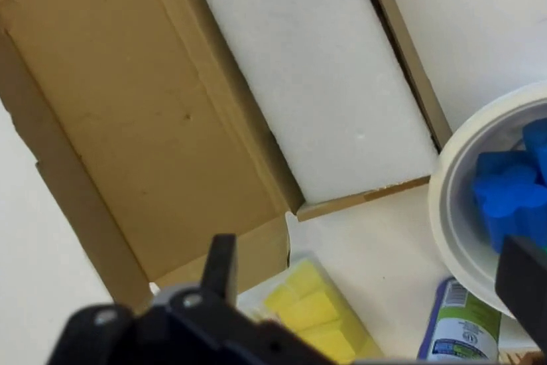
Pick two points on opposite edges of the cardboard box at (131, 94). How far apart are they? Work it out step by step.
Actual span ≈ 15.1 cm
Opposite edges: (33, 153), (223, 40)
Apparent span = √((223 − 33)² + (153 − 40)²) = 221 px
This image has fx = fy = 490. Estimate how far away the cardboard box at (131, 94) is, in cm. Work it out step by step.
Depth = focal length × actual span ÷ apparent span = 490 × 15.1 ÷ 221 = 33.5 cm
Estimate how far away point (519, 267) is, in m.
0.14
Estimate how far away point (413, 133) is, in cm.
29.6
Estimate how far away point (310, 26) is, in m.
0.30
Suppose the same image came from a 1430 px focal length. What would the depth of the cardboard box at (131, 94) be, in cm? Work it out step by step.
Depth = focal length × actual span ÷ apparent span = 1430 × 15.1 ÷ 221 = 97.7 cm
